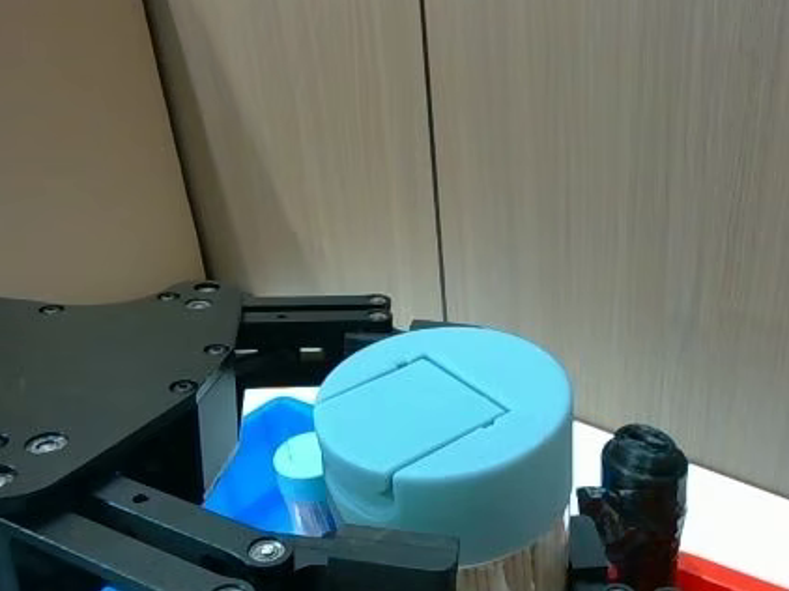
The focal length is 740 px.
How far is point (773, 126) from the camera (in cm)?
44.8
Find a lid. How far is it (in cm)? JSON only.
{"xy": [442, 423], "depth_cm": 12.2}
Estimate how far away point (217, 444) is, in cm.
14.7
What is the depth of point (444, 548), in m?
0.104
